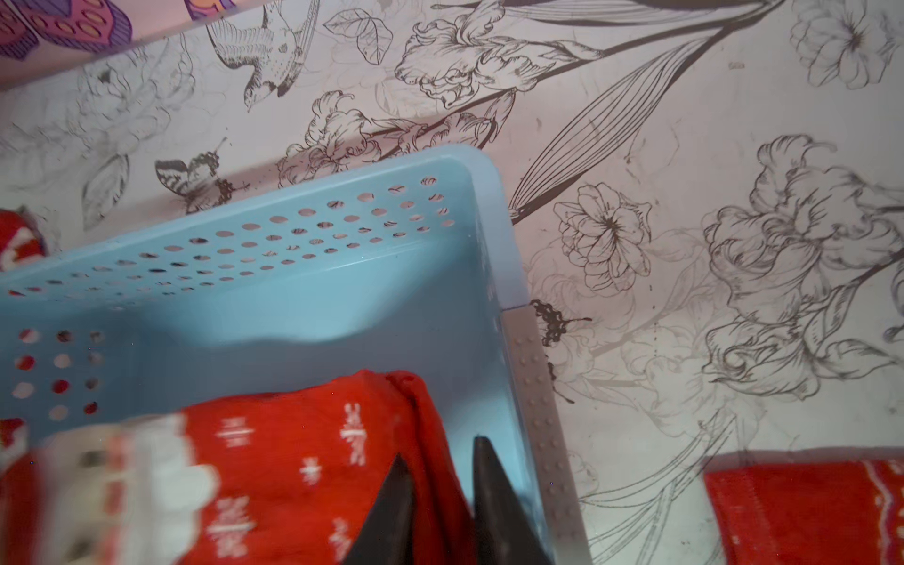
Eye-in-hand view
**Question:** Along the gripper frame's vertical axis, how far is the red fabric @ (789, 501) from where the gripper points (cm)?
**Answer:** 6.6 down

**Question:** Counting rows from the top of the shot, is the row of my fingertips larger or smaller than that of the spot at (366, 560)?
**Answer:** smaller

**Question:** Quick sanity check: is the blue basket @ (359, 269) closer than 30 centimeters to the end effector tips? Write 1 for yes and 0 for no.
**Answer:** 1

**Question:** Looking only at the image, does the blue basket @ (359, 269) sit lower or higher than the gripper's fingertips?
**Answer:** higher

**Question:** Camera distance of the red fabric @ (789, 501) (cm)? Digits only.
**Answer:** 14.9

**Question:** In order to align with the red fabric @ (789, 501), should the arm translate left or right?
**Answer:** right

